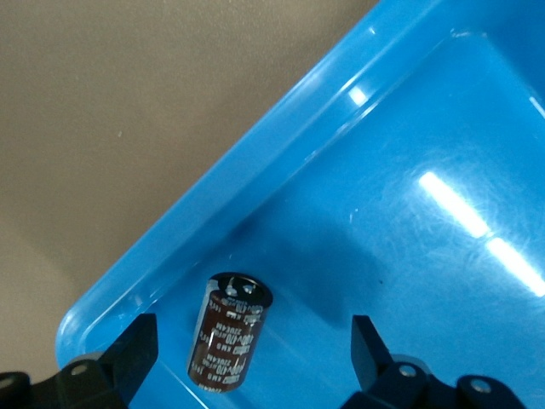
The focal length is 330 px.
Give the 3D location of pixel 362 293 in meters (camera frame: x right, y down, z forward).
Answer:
(0.041, 0.040, 0.155)

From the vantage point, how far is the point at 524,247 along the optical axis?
14.0 cm

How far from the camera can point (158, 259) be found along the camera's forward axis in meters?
0.134

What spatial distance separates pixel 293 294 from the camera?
0.160 m

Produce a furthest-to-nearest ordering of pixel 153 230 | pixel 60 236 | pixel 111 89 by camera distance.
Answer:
1. pixel 60 236
2. pixel 111 89
3. pixel 153 230

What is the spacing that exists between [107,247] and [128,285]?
0.044 metres

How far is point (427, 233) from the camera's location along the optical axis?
0.145 m

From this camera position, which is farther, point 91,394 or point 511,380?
point 511,380

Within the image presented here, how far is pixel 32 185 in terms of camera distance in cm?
17.1

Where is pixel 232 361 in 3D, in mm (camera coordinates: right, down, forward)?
(-18, 66, 141)

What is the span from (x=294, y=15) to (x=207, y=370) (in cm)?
15.4

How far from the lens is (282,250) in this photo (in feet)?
0.511

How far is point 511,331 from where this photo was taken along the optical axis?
0.490 ft

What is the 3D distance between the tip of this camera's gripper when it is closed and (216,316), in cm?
3.6

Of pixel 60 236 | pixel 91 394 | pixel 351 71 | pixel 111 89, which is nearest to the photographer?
pixel 91 394

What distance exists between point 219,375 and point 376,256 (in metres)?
0.087

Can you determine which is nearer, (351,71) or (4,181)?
(351,71)

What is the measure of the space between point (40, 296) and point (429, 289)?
20.8cm

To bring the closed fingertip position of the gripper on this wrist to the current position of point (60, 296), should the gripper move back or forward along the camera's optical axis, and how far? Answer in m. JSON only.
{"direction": "forward", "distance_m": 0.020}

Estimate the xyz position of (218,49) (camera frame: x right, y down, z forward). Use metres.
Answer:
(-0.025, -0.069, 0.143)

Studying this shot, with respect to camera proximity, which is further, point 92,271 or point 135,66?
point 92,271

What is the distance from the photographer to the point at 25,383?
0.098m

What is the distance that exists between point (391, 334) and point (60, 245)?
0.581 feet

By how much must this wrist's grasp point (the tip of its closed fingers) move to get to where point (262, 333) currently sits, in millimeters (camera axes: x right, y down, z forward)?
(4, 1, 3)

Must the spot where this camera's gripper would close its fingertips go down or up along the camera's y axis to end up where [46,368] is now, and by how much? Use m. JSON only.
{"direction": "down", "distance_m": 0.034}

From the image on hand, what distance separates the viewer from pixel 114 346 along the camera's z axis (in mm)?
120

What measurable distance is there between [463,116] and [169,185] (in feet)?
0.436
